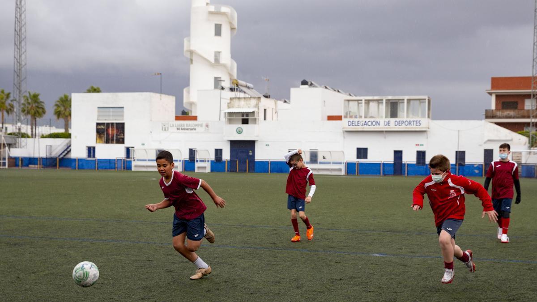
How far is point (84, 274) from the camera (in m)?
6.398
